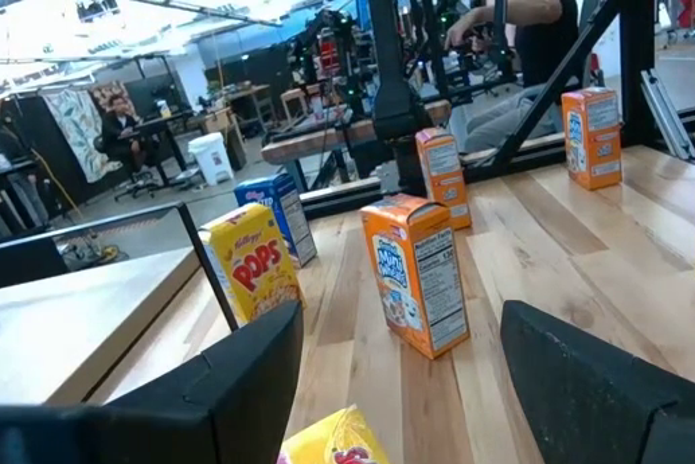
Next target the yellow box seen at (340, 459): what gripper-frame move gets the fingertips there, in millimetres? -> 19 mm to the left, then 55 mm down, then 9 mm forward
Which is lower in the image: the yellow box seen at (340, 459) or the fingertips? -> the yellow box seen at (340, 459)
